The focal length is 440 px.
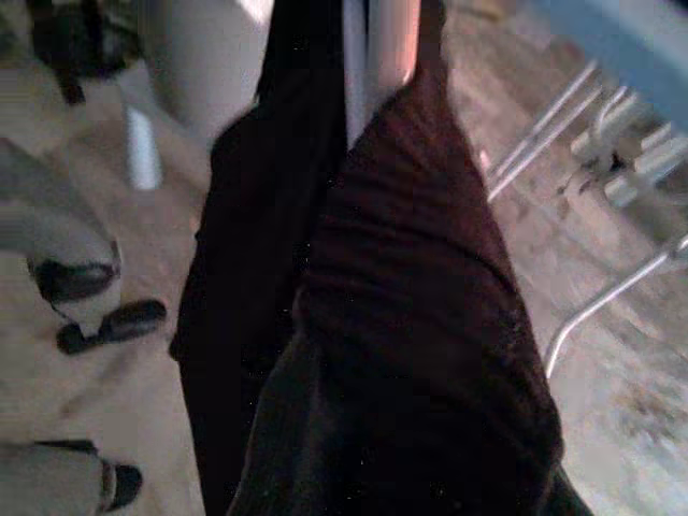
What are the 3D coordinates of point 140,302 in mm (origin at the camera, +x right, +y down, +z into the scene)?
(-394, 100, 852)

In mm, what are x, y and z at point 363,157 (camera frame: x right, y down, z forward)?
(3, -15, 71)

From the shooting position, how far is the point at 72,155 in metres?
0.98

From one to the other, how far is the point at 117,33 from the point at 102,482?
962 mm

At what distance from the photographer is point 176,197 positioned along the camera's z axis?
39.54 inches

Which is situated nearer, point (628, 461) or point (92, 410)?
point (92, 410)

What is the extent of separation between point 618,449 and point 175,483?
3.119 ft

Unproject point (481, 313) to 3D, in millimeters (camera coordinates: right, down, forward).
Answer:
(19, 9, 60)

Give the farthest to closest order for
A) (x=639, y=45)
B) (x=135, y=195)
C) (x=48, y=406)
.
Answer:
(x=135, y=195) > (x=48, y=406) > (x=639, y=45)

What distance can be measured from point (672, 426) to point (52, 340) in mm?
1379

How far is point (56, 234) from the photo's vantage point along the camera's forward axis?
1.506 feet

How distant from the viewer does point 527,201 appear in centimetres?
128.1

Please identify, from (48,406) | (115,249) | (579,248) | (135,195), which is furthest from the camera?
(579,248)

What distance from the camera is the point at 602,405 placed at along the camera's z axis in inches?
40.92

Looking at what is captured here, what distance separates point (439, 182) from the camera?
68 millimetres

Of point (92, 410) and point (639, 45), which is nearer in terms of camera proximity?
point (639, 45)

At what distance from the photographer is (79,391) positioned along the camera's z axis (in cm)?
77.7

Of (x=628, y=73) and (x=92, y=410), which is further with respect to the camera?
(x=92, y=410)

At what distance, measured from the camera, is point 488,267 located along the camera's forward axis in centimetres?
6.4

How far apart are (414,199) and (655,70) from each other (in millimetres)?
467

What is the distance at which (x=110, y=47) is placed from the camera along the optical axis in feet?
3.45

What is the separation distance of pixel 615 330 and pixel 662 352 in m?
0.14

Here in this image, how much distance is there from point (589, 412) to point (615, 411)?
7.4cm
